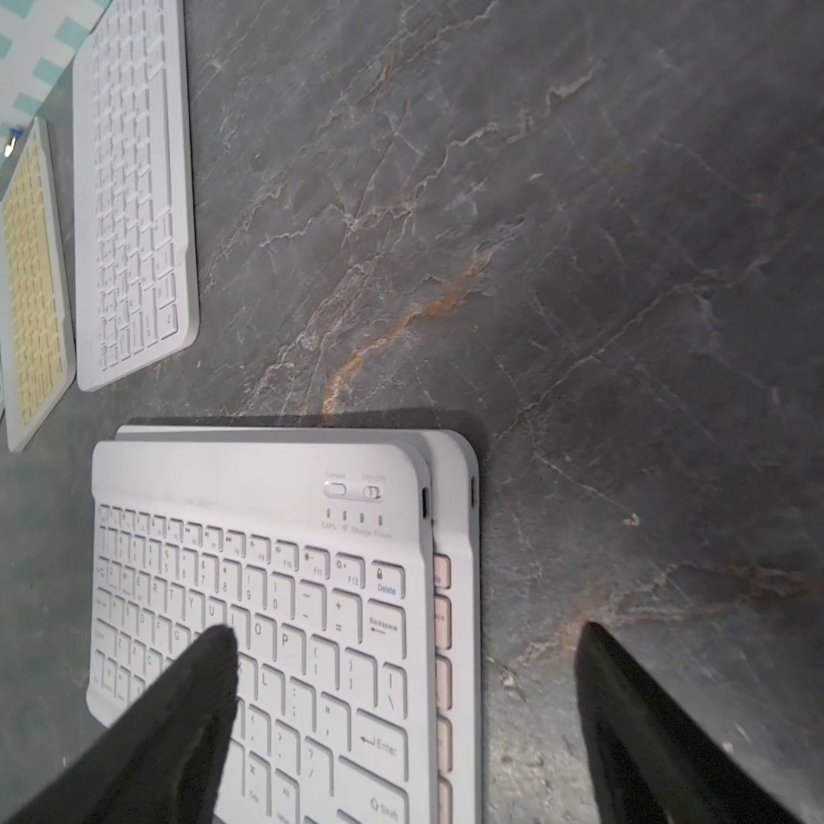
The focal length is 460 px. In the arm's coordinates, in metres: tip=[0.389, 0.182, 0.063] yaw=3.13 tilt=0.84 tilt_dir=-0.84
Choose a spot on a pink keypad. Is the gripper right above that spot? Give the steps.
Pink keypad: at (460, 606)
Where the gripper would land: (516, 599)
Offset right in the picture ~ -0.018 m
Offset up in the picture ~ -0.004 m
Picture right, in the arm's axes = (cos(yaw), sin(yaw)) = (cos(3.13), sin(3.13)) = (-1.000, 0.012)
Picture up, in the arm's axes = (-sin(yaw), cos(yaw)) = (-0.012, -1.000)
Move = offset right * picture right + offset up * picture up = -0.018 * (-1.000, 0.012) + (-0.004) * (-0.012, -1.000) = (0.018, 0.004) m
Goal = tip + move = (0.389, 0.182) + (0.018, 0.004) = (0.407, 0.186) m
Distance to move = sqrt(0.018**2 + 0.004**2) = 0.018 m
Lined up (within 0.02 m)? 0.018 < 0.02, so yes
